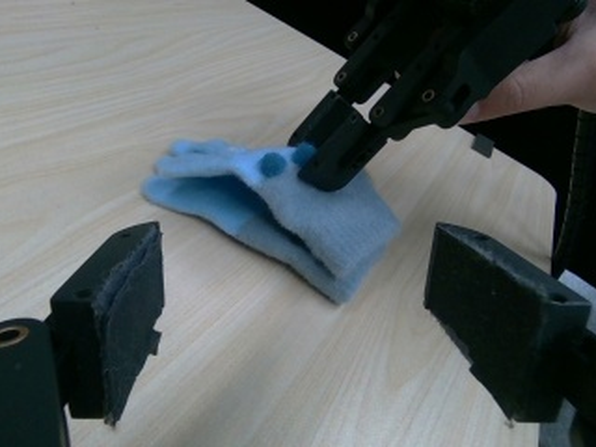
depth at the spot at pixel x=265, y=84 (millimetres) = 361
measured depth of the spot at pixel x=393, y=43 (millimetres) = 200
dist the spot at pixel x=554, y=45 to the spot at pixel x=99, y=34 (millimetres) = 309
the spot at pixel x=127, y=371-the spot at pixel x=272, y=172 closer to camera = spot at pixel x=127, y=371
